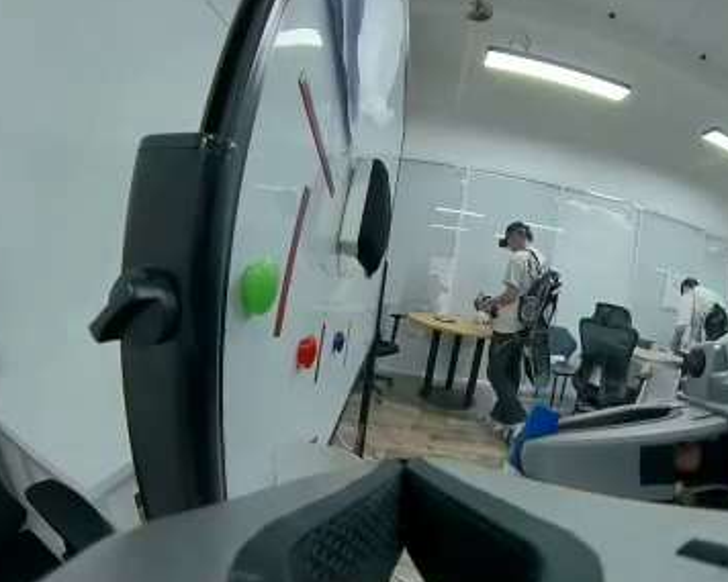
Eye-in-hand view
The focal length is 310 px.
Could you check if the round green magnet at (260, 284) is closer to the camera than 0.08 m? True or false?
false
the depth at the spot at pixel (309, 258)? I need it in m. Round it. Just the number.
0.25
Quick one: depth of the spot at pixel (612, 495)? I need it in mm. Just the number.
97
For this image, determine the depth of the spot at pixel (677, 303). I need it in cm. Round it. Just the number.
272
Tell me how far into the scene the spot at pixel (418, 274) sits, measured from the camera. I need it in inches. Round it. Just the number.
129
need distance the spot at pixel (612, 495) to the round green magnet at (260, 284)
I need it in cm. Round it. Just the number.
19
